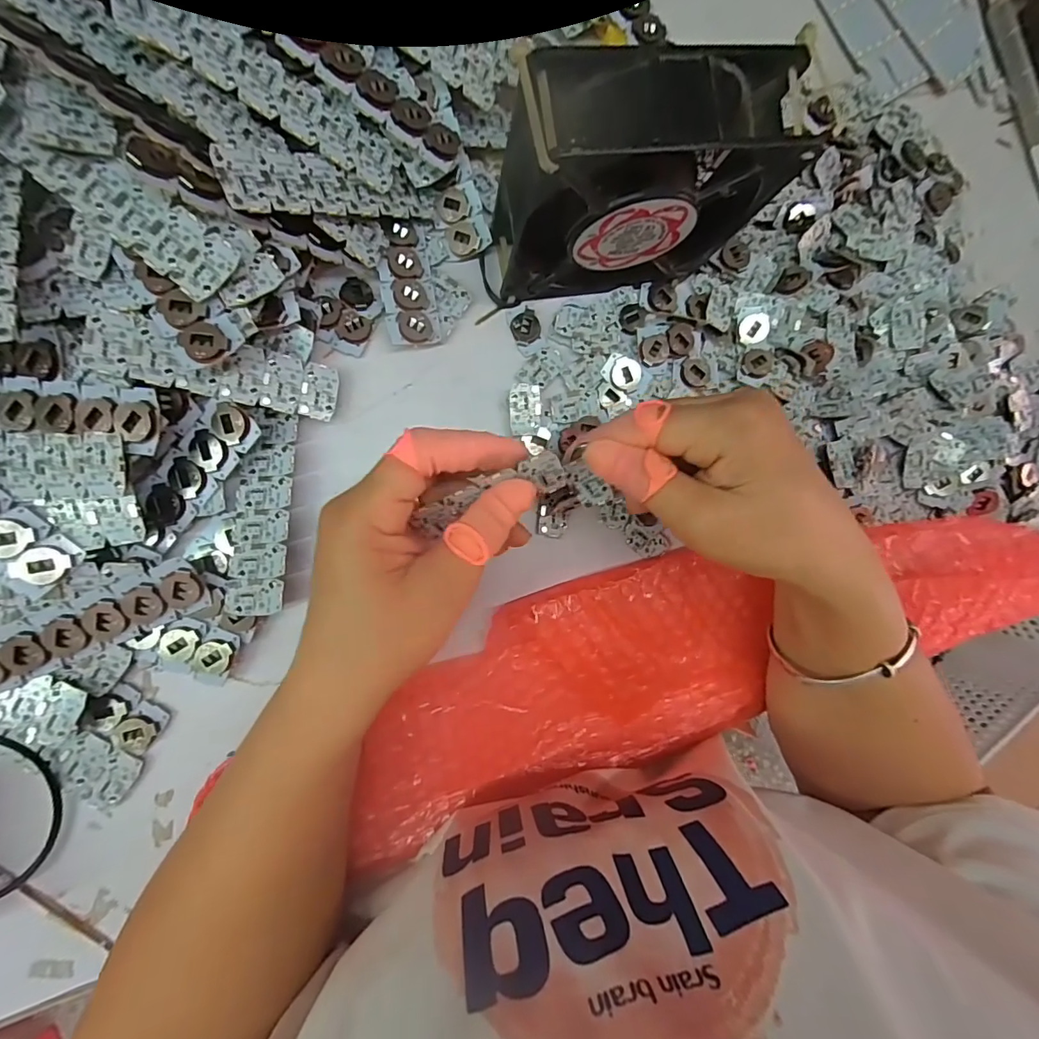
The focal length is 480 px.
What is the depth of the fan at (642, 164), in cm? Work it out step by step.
Edges: (505, 147), (822, 147)
Real size ≈ 15.5 cm
Size in pixels = 822 − 505 = 317 px
Distance from the camera = focal length × real size / size in pixels = 480 × 15.5 / 317 = 23.5 cm
